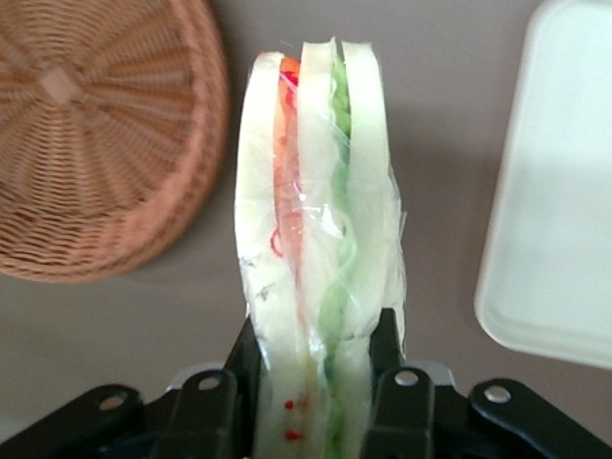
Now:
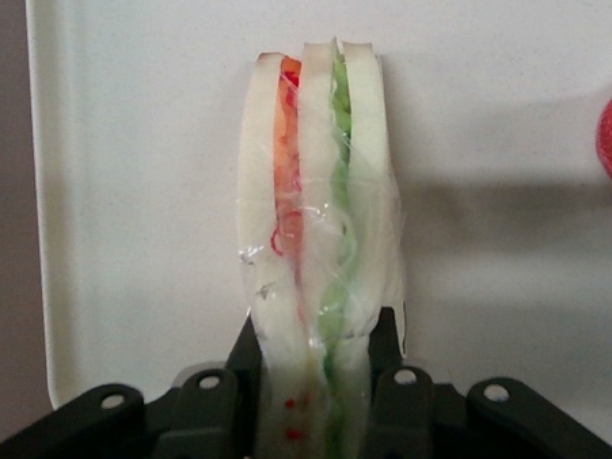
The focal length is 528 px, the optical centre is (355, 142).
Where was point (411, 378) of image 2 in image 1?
on the gripper
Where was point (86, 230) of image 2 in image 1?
[510, 213]
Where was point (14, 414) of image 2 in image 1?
[429, 314]
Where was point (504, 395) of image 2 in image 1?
on the gripper
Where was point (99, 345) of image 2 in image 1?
[501, 281]
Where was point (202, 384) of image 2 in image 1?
on the gripper
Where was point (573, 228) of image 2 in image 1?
out of view
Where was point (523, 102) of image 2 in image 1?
out of view
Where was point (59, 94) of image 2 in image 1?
[516, 132]
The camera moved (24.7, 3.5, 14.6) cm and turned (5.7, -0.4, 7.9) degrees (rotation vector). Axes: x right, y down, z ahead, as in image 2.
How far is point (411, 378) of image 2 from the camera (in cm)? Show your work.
Same point in image 1: it moves with the camera, so can't triangulate
Depth by eye ≈ 11.3 cm
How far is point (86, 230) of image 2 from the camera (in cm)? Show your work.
Same point in image 1: (510, 213)
Lens distortion: small
Without the rotation = (510, 213) rotated by (-5.7, 0.4, -7.9) degrees = (529, 245)
Disparity in x = 529 − 86 = 443 px
Pixels from centre = 529 − 355 = 174 px
Depth = (focal length × move right − pixels from centre × move ahead) ÷ disparity = (528 × 24.7 − 174 × 14.6) ÷ 443 = (13041.6 − 2540.4) ÷ 443 = 10501.2 ÷ 443 = 23.7 cm
